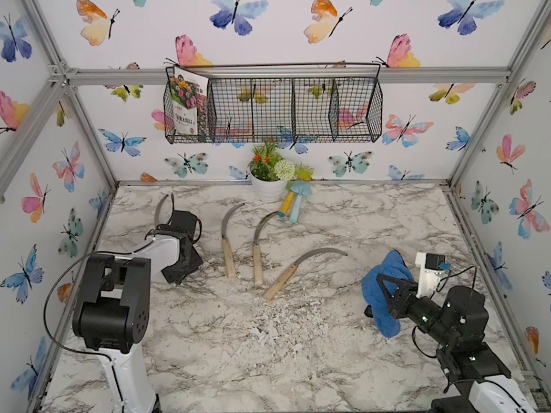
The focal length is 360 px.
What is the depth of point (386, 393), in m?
0.817
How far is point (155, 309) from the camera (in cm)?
94.2
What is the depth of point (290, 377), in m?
0.837
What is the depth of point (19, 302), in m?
0.828
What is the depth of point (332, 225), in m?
1.121
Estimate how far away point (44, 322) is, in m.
0.494
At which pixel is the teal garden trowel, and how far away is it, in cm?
(301, 187), 119.1 cm
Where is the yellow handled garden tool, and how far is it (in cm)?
(287, 203), 115.4 cm
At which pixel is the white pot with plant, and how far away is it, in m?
(271, 174), 1.071 m
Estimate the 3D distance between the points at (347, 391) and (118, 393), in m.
0.496
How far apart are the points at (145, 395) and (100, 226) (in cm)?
69.4
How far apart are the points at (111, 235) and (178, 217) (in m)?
0.375
